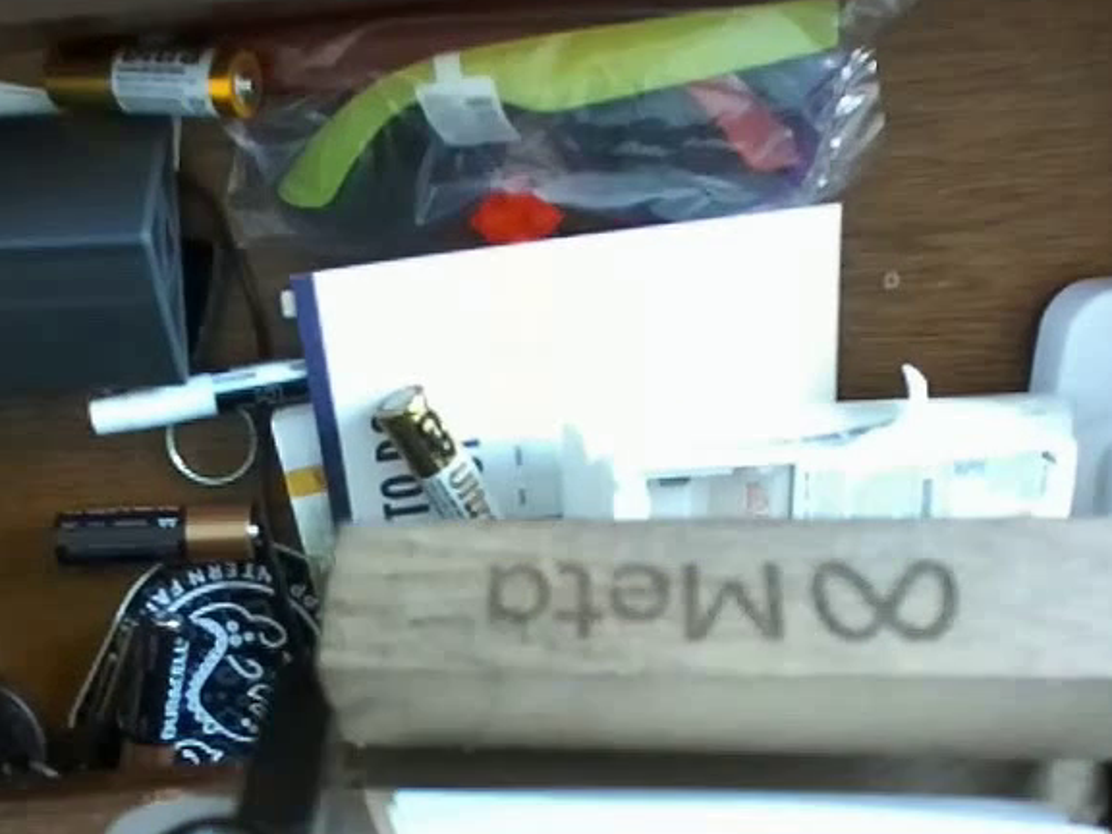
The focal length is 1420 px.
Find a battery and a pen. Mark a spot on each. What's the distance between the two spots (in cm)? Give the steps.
Battery: at (149, 82), depth ≈ 30.5 cm
Pen: at (251, 385), depth ≈ 33.7 cm
Offset in the image plane ≈ 6.4 cm
Depth offset = 33.7 − 30.5 = 3.2 cm
Total distance = √(offset in the image plane² + depth offset²) = √(6.4² + 3.2²) = 7.2 cm
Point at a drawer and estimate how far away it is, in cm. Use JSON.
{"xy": [1068, 168], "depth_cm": 33.9}
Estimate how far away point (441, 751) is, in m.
0.142
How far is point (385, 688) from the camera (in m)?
0.132
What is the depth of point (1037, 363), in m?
0.346
